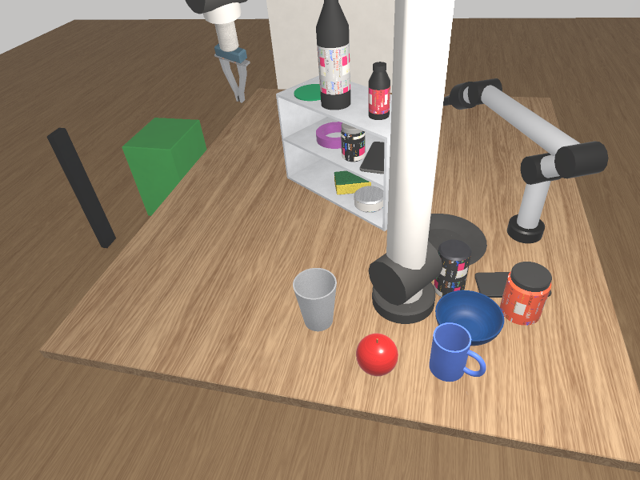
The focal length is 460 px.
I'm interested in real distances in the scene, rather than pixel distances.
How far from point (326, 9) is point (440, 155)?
62.6 centimetres

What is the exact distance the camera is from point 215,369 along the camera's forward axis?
35.93 inches

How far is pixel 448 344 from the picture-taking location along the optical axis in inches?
34.82

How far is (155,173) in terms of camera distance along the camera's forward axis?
2.23 metres

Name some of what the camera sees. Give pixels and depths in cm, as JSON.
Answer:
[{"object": "phone", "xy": [374, 158], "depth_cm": 119.8}, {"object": "coaster", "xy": [308, 93], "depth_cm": 123.3}, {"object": "jar", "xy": [353, 143], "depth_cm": 116.8}, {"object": "bowl", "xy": [471, 314], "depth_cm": 96.4}]

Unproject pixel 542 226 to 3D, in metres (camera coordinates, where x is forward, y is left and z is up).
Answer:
(1.118, -0.536, 0.032)

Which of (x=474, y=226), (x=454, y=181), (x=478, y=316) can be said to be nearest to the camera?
(x=478, y=316)

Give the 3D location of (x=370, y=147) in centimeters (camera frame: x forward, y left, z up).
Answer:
(124.7, -13.5, 24.9)

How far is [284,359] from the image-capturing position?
3.015 ft

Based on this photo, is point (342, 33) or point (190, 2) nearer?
point (190, 2)

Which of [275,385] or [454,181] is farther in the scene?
[454,181]

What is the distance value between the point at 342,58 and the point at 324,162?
1.419 feet

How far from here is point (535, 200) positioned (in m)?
1.06

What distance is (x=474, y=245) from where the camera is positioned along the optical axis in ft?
3.68

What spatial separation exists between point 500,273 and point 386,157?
0.37m

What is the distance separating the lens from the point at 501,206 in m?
1.25

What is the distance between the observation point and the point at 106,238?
2.24 metres

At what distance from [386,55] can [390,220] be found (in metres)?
1.53
